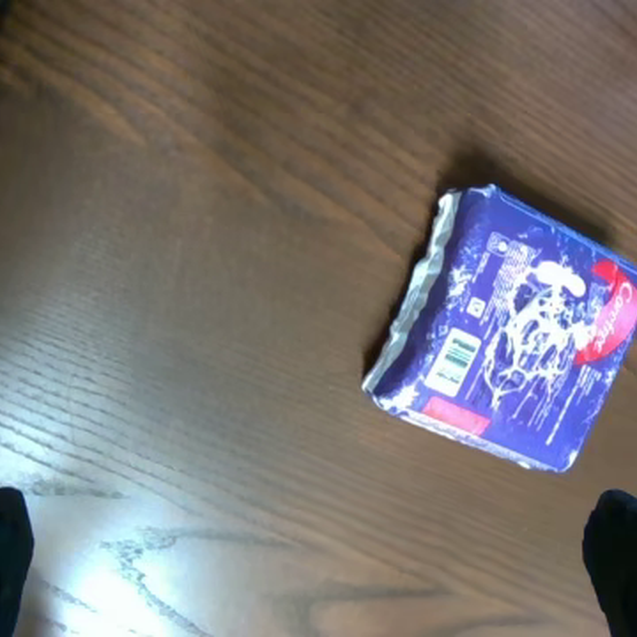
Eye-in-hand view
the purple foil packet width	0.125 m.
camera range to the barcode	0.296 m.
the purple foil packet at pixel 526,299 to the barcode at pixel 452,365 straight line	0.052 m.
